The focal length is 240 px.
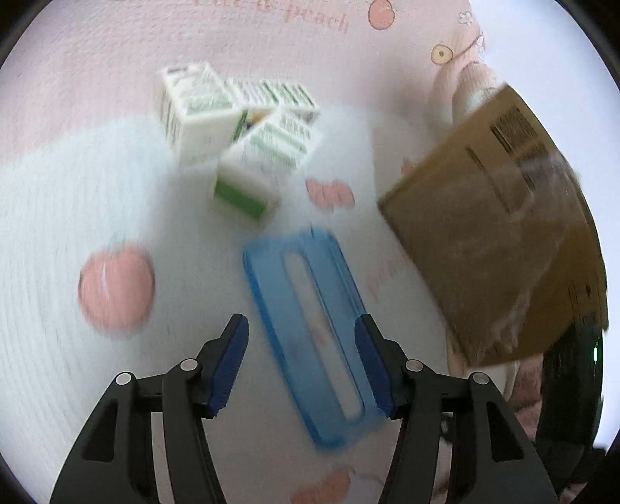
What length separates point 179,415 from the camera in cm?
4.9

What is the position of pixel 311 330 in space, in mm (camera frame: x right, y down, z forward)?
(3, 53, 173)

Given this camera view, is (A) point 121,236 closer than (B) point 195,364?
No

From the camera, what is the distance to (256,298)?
166 millimetres

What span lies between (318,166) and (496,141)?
7.25 inches

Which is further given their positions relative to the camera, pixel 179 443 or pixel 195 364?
pixel 195 364

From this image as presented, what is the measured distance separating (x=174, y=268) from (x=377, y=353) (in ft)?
0.457

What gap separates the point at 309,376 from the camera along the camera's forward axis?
0.157m

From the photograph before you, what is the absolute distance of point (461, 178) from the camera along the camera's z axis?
164 mm

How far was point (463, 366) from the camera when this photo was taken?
0.213 meters

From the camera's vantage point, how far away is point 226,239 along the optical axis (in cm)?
17.4

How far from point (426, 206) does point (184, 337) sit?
0.760 ft

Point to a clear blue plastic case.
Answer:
(310, 326)

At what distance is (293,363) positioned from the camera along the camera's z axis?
157 millimetres

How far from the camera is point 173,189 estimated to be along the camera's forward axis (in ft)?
0.553

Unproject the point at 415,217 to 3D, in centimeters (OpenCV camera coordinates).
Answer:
(11.0, -4.2, 22.4)

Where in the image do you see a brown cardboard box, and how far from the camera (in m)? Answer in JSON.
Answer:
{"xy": [500, 240], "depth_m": 0.155}

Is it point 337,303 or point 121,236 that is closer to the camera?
point 121,236
